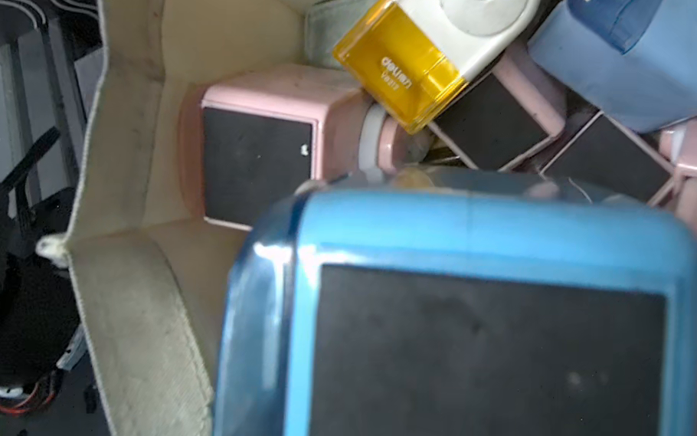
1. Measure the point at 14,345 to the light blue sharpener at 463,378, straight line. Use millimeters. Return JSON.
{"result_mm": 323}
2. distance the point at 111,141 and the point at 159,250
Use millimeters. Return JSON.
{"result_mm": 40}
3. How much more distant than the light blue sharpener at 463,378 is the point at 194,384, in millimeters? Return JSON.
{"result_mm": 139}
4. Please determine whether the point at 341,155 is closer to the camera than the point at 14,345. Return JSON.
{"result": true}
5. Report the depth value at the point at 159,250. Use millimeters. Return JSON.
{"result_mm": 201}
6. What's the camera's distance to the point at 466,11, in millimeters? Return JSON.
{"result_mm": 184}
